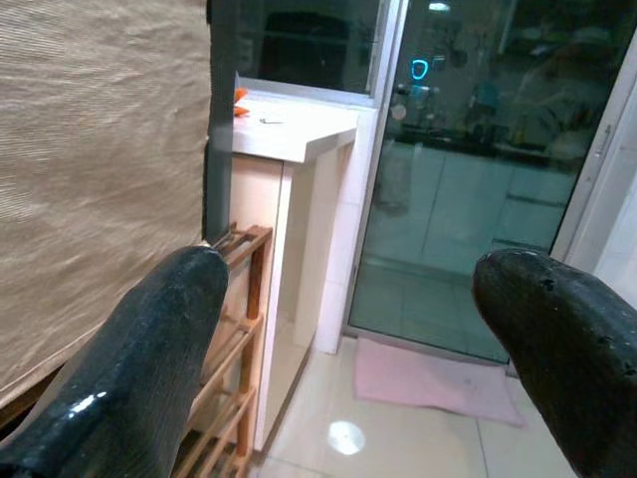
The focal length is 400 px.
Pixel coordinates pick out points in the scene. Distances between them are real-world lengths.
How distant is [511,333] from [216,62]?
1.507 ft

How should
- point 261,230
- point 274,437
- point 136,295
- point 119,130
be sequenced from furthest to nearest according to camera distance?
point 274,437
point 261,230
point 119,130
point 136,295

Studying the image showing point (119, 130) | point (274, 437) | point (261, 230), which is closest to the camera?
point (119, 130)

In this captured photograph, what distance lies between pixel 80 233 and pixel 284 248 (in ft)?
1.54

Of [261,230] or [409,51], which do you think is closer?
[261,230]

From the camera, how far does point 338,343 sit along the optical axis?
1.41 meters

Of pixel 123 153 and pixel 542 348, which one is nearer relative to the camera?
pixel 542 348

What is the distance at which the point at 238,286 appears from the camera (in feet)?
2.46

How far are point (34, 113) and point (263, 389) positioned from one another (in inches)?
28.92

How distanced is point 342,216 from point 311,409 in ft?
1.84

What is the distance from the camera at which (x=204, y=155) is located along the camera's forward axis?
46.6 cm

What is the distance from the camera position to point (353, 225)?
1.24 m

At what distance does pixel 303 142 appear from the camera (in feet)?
2.22

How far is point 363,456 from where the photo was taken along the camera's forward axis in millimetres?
997

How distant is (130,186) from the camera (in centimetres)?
34.2

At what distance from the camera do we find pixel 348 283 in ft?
4.23

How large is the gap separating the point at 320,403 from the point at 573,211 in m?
0.92

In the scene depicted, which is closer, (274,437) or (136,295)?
(136,295)

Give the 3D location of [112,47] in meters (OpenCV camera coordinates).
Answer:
(-0.151, -0.138, 0.297)

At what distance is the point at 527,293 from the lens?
0.08 meters

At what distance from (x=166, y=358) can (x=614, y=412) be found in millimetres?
73

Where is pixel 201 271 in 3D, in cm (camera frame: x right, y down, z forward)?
(-2.5, 0.8, 8.6)

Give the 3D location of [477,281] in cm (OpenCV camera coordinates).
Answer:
(4.0, 1.2, 10.0)
